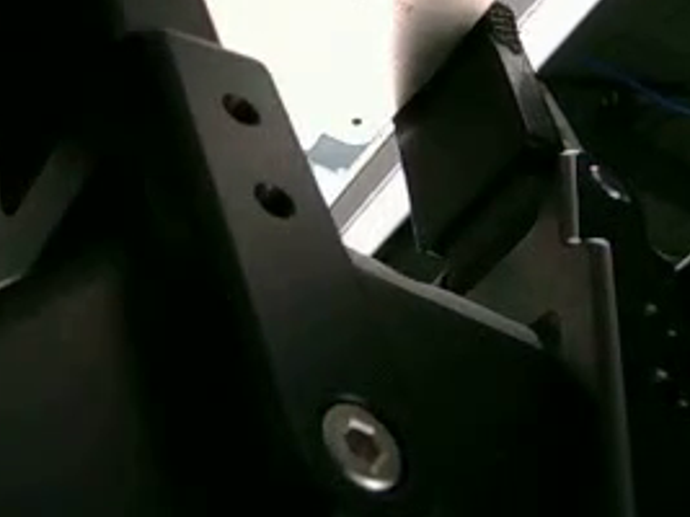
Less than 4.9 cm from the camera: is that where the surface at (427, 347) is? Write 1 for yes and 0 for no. 0
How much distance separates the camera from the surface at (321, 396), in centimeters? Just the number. 7.0
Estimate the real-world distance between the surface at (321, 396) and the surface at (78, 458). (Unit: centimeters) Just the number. 1.6
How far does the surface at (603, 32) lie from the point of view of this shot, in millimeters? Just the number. 1227
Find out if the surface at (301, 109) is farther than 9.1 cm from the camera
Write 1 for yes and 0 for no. 1
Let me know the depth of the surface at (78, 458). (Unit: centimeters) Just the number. 6.7
